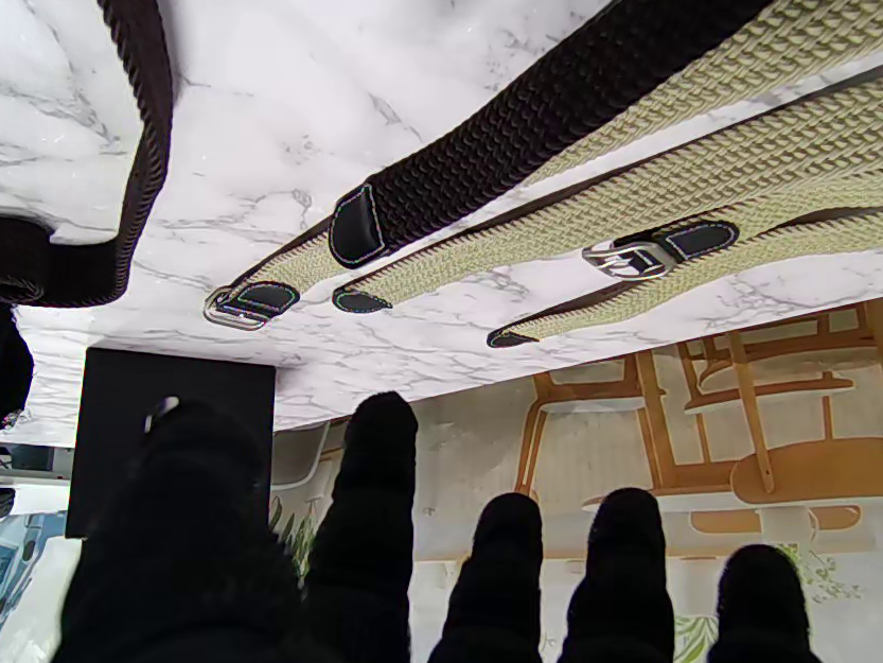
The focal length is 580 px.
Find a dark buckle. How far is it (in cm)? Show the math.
Pixel: (612, 259)
Edge pixels: (587, 261), (678, 261)
Size in the image = 678 - 587 = 91 px
Actual size ≈ 4.9 cm
Depth = focal length · actual size / size in the image = 580 · 4.9 / 91 = 31.2 cm
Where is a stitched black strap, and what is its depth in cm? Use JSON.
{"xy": [669, 20], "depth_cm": 17.1}
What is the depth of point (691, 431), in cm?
62.6
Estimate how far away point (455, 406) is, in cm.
78.0
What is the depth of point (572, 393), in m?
0.700
